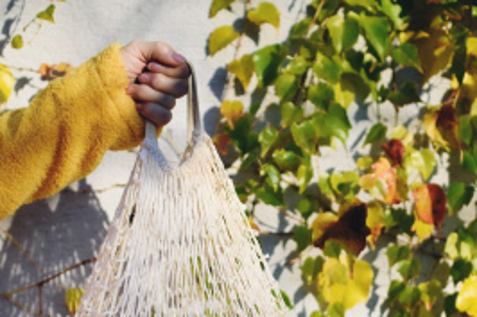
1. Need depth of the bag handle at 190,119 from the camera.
731 millimetres
